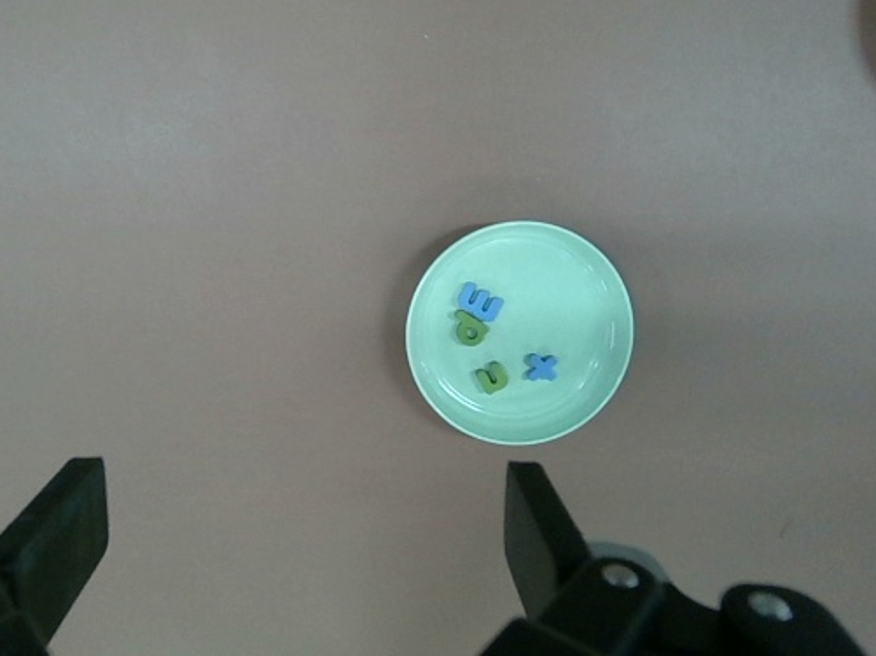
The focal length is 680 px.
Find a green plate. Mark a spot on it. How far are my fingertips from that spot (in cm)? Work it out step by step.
Where the fingertips would meet: at (305, 500), depth ≈ 16.4 cm
Green plate: at (565, 310), depth ≈ 61.0 cm
Forward = object depth - fingertip depth = 61.0 - 16.4 = 44.6 cm
Right of the fingertips ≈ 20.6 cm
Down from the fingertips ≈ -0.2 cm
Straight-line distance = sqrt(forward^2 + right^2 + down^2) = sqrt(44.6^2 + 20.6^2 + (-0.2)^2) = 49.1 cm
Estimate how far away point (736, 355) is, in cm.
62.0
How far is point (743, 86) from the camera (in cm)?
59.5
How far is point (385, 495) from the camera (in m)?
0.63
